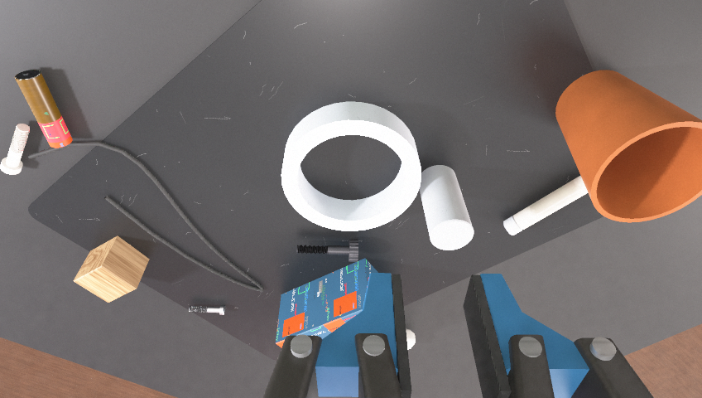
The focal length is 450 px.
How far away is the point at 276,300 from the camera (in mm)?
438

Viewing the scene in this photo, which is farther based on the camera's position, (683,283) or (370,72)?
(683,283)

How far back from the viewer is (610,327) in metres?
0.482

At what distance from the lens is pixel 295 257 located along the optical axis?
1.305 ft

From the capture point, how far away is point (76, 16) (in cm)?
26.1

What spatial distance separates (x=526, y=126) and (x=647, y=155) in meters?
0.076

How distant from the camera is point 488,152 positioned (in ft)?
1.076

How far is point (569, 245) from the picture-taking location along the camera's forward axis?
39.7cm

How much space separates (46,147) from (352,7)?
238 mm

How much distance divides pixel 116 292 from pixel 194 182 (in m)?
0.121

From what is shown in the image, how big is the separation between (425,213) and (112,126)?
226 mm

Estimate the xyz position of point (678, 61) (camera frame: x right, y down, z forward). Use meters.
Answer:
(0.211, -0.088, 0.287)

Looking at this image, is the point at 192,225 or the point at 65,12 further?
the point at 192,225

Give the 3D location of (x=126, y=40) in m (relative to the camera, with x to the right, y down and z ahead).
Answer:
(-0.136, -0.096, 0.271)

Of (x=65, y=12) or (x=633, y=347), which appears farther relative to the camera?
(x=633, y=347)

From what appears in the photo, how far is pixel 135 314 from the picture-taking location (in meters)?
0.450

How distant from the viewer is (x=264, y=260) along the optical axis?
40.0 cm
